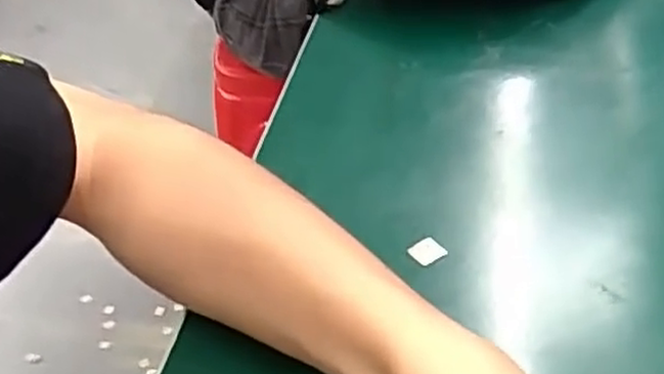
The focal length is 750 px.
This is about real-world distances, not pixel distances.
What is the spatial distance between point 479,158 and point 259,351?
17.3cm

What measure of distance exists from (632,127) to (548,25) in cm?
14.7

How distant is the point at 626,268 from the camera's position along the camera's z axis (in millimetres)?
689

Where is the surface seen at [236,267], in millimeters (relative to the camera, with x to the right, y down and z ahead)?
(-38, 33, 307)

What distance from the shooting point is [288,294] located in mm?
287

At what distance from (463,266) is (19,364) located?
3.738 feet

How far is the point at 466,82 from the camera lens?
0.493 meters

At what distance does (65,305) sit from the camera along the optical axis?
4.652ft

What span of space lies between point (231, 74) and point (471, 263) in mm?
913

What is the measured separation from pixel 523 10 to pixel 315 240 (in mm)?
339

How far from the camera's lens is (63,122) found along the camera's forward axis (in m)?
0.366

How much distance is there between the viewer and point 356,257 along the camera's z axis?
0.963ft

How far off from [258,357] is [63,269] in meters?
1.230

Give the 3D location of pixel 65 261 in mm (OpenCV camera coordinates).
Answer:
(-491, 143, 1462)

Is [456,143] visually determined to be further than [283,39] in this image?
No

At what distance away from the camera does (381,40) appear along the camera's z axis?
561 mm

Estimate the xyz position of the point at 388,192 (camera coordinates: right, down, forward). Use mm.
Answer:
(32, 3, 416)

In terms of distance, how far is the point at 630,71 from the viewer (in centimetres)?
58.5

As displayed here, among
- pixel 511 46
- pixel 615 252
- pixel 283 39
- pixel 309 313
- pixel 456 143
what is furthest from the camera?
pixel 283 39

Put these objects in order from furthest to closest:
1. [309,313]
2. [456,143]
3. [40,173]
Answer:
[456,143]
[40,173]
[309,313]

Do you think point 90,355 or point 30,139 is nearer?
point 30,139

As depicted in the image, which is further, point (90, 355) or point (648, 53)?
point (90, 355)

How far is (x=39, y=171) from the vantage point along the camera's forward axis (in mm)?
339
